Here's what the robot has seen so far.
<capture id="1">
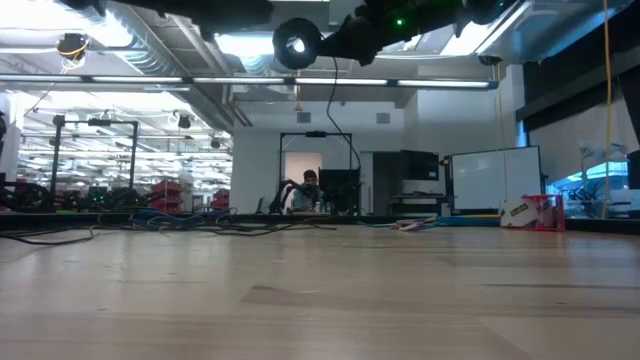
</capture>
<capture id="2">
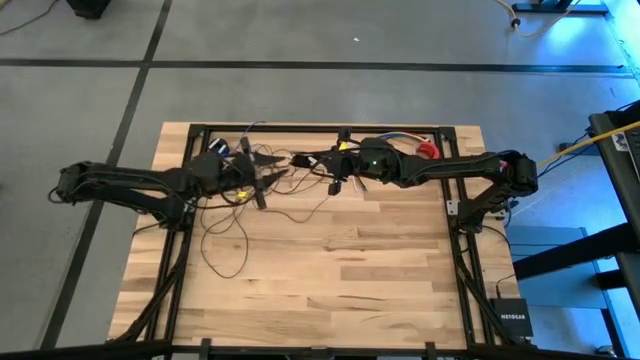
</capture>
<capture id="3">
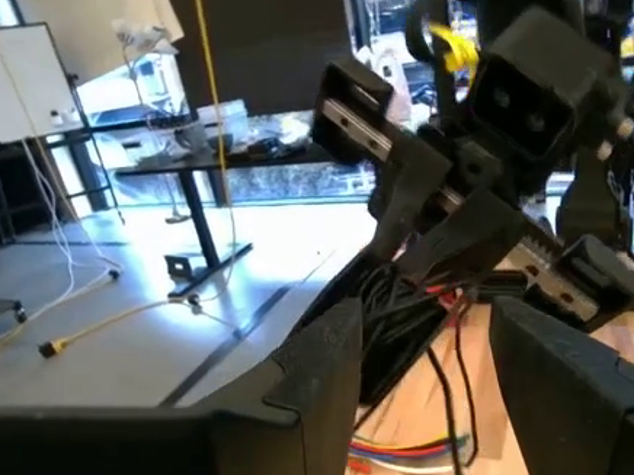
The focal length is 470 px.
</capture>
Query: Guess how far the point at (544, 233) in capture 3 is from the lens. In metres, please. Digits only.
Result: 0.21
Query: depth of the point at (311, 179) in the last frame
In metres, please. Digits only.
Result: 3.87
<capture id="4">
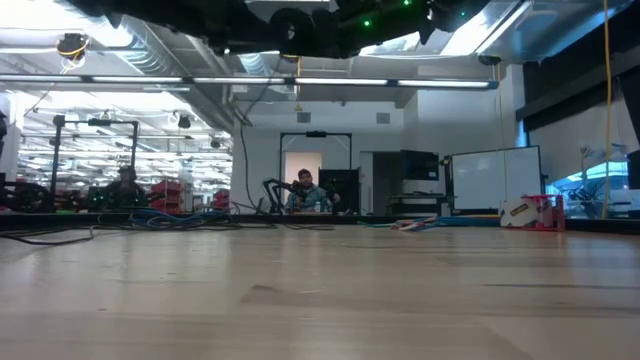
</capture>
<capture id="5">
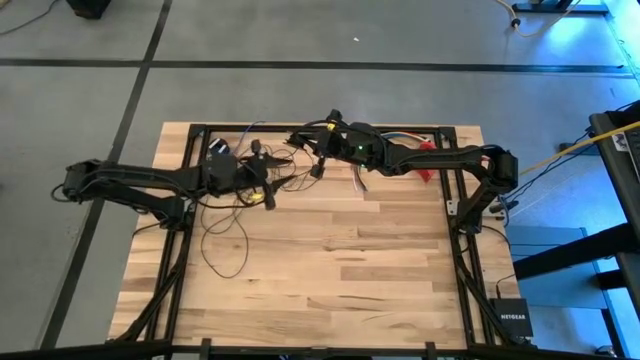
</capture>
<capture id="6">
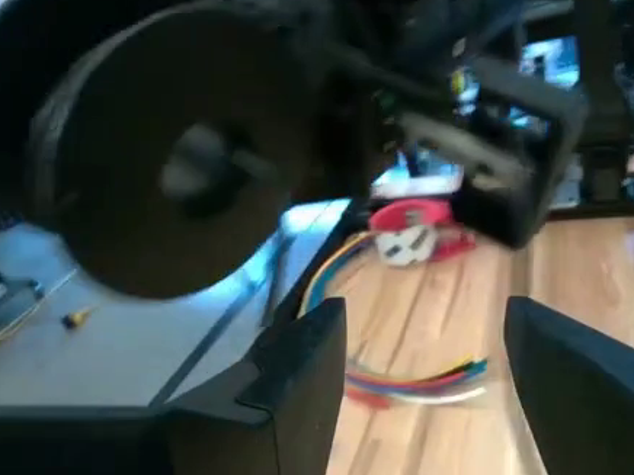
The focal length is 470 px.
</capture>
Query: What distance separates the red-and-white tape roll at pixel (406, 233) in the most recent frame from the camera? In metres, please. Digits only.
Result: 0.59
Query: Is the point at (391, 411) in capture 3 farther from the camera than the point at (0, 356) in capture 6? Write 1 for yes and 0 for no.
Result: 0
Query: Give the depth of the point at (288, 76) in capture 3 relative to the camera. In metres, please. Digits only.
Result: 3.39
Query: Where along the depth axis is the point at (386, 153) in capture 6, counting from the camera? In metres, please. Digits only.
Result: 0.16
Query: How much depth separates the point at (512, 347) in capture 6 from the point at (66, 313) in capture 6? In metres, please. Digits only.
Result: 2.71
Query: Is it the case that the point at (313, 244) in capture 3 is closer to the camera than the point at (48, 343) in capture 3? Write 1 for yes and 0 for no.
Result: 0
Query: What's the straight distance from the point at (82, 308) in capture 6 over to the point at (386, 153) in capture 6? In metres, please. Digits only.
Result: 2.98
